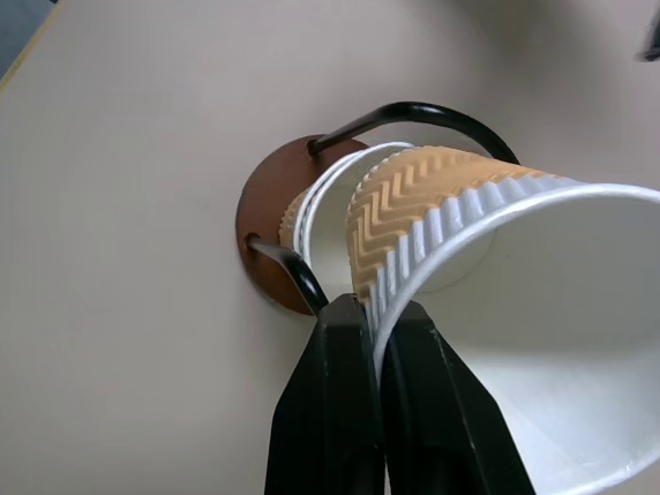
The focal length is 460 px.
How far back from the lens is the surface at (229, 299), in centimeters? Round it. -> Approximately 26 cm.
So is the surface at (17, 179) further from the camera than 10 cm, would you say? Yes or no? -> yes
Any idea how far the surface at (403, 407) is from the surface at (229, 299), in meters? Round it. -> About 0.21 m, straight-line.
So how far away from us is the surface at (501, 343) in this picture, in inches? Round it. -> That's 5 in.
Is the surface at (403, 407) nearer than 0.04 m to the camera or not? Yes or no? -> no
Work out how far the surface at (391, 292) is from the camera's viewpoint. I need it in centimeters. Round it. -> Approximately 8 cm.
